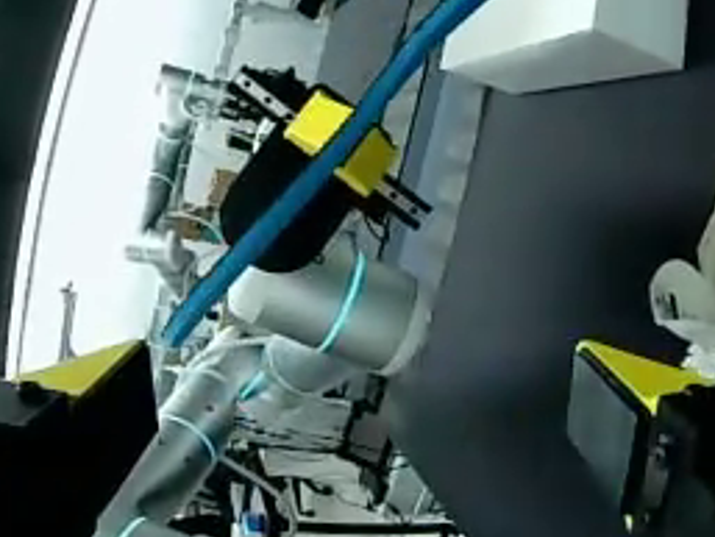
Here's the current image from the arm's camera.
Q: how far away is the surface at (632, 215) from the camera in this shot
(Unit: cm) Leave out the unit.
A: 61.4
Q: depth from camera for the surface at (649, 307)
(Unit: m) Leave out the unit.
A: 0.569
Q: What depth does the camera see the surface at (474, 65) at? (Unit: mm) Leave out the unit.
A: 769
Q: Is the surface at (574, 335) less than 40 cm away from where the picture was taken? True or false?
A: false
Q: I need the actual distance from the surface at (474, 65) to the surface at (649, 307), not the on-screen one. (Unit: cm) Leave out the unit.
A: 41.4
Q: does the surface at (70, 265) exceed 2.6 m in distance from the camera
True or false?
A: true
